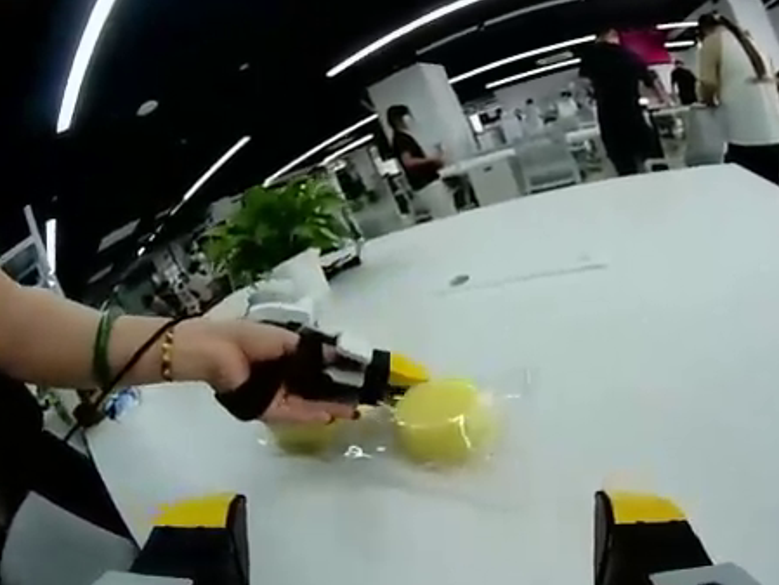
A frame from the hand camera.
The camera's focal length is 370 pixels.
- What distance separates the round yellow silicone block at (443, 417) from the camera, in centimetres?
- 27.1 centimetres
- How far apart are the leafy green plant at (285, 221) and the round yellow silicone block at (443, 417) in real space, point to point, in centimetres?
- 67.3 centimetres
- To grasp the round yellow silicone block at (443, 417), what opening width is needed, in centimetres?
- 7.9 centimetres
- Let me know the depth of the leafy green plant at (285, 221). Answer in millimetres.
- 764 millimetres
